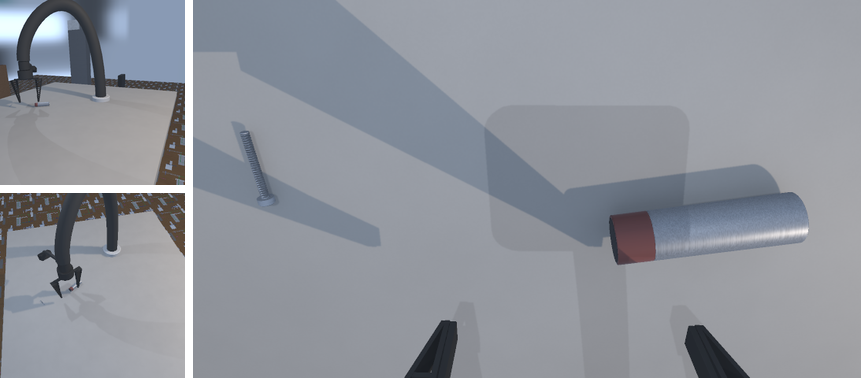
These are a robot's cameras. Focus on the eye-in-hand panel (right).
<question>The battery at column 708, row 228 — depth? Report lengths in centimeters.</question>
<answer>15.8 centimeters</answer>
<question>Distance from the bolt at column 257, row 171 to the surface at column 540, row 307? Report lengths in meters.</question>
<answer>0.119 meters</answer>
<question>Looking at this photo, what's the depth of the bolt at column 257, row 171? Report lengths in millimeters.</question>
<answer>161 millimeters</answer>
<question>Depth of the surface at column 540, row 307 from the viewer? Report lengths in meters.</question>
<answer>0.196 meters</answer>
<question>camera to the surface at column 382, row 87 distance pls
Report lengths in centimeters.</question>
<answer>15.2 centimeters</answer>
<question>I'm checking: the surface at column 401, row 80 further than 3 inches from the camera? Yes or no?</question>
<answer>yes</answer>
